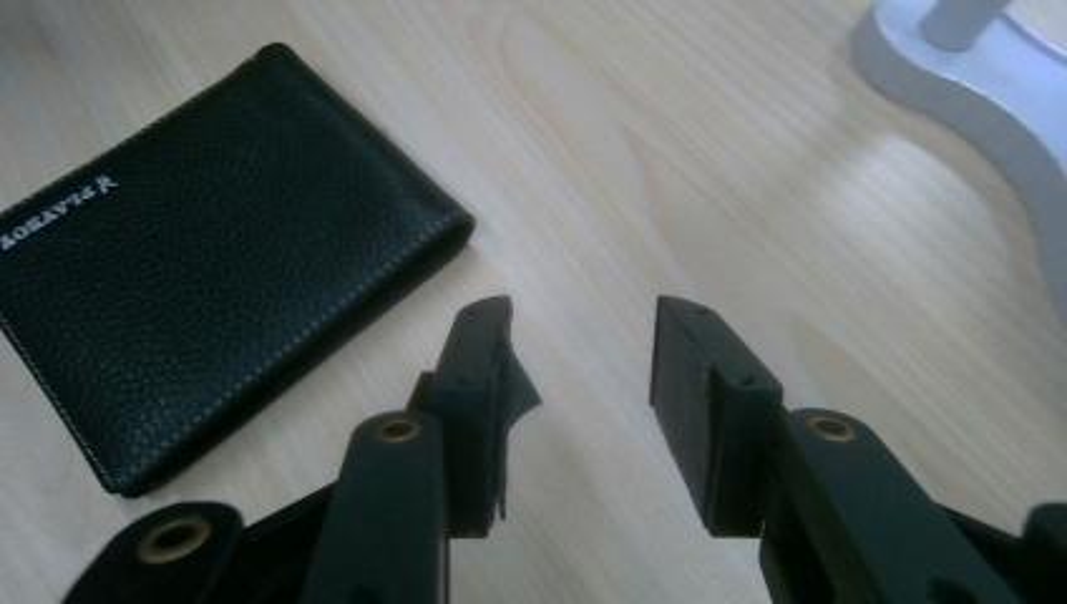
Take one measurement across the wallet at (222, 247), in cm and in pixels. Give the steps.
Actual size ≈ 11.0 cm
Opposite edges: (39, 378), (381, 134)
Apparent size = √((381 − 39)² + (378 − 134)²) = 420 px
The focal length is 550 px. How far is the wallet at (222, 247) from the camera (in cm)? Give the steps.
Distance from the camera = focal length × actual size / apparent size = 550 × 11.0 / 420 = 14.4 cm
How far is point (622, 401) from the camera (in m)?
0.154
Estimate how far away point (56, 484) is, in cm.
13.9
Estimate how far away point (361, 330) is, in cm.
15.8
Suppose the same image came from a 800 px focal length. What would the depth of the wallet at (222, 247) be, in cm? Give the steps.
Distance from the camera = focal length × actual size / apparent size = 800 × 11.0 / 420 = 21.0 cm
